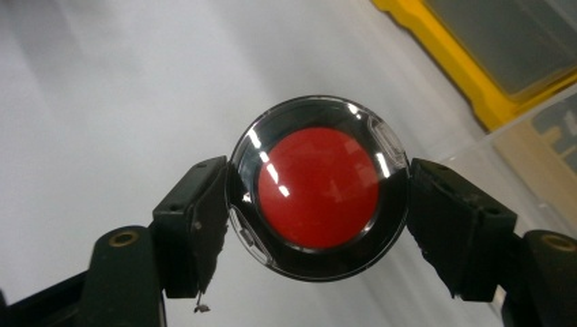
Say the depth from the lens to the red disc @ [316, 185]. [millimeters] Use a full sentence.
The red disc @ [316, 185] sits 82 mm from the camera.

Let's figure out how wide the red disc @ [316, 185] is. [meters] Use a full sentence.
To fit around the red disc @ [316, 185], the fingers should spread 0.033 m.

